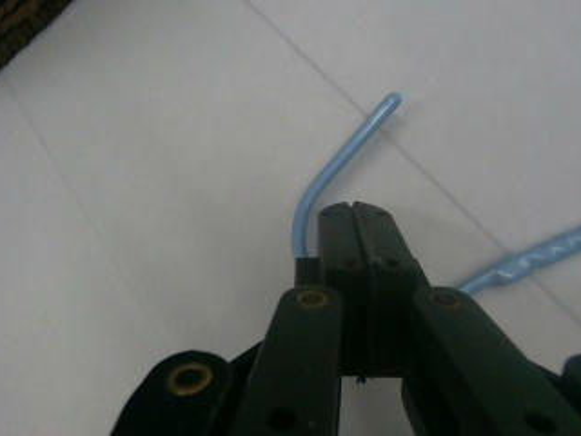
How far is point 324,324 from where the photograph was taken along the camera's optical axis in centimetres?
6.1

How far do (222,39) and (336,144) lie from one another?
58mm

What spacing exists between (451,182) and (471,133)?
0.015 m

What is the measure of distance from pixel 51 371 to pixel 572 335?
0.152 m

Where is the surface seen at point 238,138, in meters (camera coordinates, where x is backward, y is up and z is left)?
(-0.128, 0.025, 0.016)

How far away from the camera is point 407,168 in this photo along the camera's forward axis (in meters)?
0.110

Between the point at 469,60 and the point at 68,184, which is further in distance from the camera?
the point at 68,184

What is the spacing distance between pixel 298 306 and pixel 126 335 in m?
0.083

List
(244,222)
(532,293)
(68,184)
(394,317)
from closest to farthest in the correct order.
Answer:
1. (394,317)
2. (532,293)
3. (244,222)
4. (68,184)

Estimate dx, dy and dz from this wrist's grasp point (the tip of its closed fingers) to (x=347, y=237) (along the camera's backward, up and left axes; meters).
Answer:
(0.028, 0.002, 0.004)

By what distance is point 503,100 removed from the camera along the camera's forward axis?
0.106 m

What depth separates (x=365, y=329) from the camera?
0.072m

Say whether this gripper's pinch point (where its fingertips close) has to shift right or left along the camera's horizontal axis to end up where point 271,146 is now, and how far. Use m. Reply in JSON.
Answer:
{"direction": "left", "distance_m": 0.022}

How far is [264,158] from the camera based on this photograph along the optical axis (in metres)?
0.124

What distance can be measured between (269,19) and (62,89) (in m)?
0.084

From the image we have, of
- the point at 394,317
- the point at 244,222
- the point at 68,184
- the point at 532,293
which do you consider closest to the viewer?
the point at 394,317

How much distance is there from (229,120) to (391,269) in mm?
82

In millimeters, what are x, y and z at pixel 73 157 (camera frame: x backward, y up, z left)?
(-147, 22, 78)

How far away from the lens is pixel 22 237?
0.481 feet

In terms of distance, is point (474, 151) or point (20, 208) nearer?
point (474, 151)

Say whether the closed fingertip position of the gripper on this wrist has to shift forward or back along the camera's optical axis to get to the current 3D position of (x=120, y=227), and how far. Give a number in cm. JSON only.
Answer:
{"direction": "forward", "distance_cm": 2.3}

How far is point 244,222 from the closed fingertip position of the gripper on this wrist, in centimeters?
3.2

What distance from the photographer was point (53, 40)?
0.162 m

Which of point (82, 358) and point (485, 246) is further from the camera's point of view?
point (82, 358)

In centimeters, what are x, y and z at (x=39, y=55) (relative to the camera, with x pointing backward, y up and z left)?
(-16.2, 6.5, 10.0)

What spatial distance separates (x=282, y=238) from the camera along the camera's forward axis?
11.7 centimetres

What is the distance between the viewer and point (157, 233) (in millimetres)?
130
